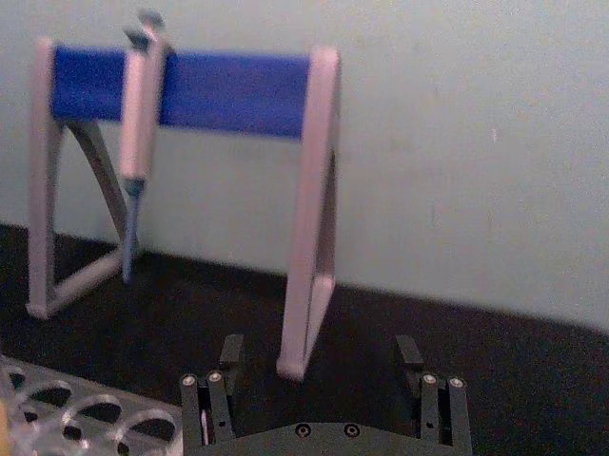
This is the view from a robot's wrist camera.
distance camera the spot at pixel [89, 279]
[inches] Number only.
17.7
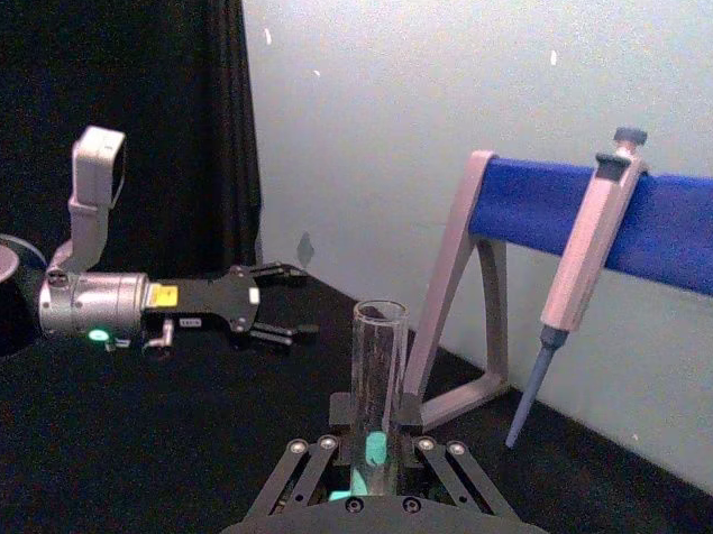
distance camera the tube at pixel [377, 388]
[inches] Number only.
5.4
